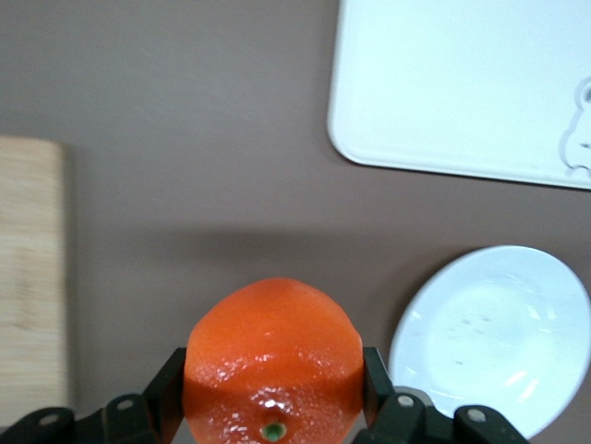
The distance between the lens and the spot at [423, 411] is 106 mm.
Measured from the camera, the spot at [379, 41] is 315 mm away.
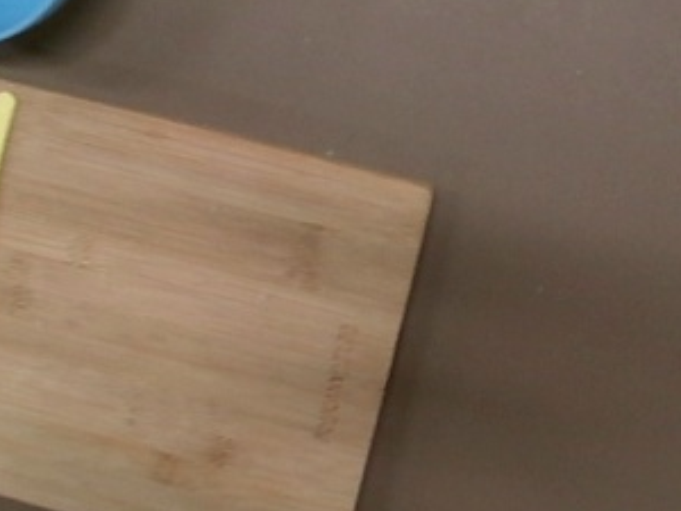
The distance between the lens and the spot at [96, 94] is 488 mm.
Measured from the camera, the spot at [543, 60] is 453 mm away.
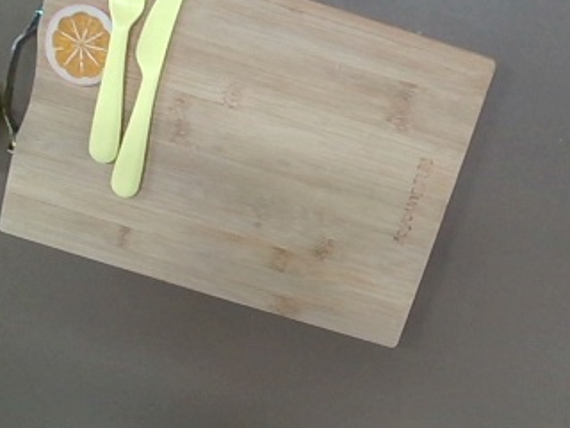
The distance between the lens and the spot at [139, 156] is 525 mm.
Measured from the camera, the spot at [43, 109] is 524 mm away.
